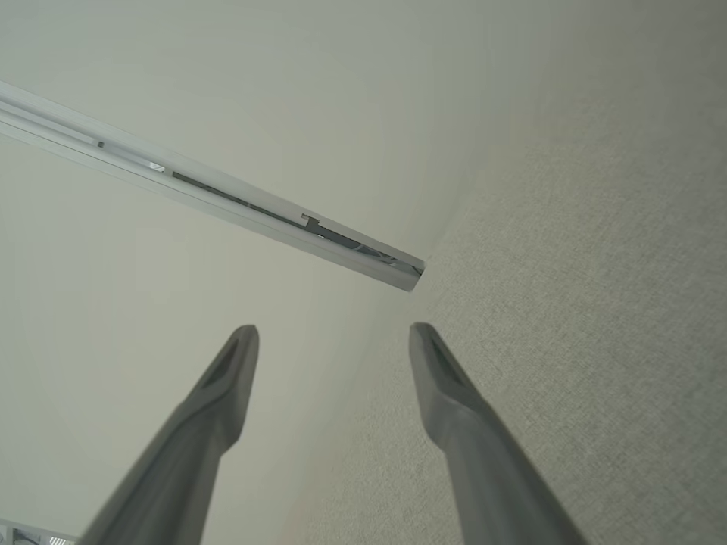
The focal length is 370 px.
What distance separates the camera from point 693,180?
0.191m

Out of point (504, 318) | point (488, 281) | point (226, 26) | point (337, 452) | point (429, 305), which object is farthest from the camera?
point (226, 26)

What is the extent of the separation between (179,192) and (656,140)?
2.123 ft

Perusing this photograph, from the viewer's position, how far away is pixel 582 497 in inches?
6.67

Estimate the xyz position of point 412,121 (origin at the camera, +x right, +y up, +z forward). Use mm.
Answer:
(79, 252, 658)

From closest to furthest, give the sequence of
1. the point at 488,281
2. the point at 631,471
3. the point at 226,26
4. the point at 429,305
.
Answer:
the point at 631,471 < the point at 488,281 < the point at 429,305 < the point at 226,26

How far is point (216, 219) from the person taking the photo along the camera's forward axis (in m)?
0.666

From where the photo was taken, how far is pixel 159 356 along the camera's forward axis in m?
0.720

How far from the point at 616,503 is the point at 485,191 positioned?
0.988ft

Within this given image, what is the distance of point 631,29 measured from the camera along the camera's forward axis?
0.286 metres

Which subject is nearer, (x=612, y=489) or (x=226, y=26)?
(x=612, y=489)

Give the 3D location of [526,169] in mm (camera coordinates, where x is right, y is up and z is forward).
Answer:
(136, 86, 335)

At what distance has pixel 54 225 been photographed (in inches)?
24.49

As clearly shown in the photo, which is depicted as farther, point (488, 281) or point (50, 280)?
point (50, 280)

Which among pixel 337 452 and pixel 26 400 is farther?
pixel 26 400

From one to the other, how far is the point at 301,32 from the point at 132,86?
28.1 centimetres

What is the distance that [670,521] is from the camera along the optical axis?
13.9 cm

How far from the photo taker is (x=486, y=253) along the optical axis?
335 millimetres

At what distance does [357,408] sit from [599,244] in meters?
0.342

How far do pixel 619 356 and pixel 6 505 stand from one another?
1265 mm

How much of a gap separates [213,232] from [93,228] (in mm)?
212

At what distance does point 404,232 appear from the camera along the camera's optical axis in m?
0.719

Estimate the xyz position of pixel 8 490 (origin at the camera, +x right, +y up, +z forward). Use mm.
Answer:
(-847, -520, 755)
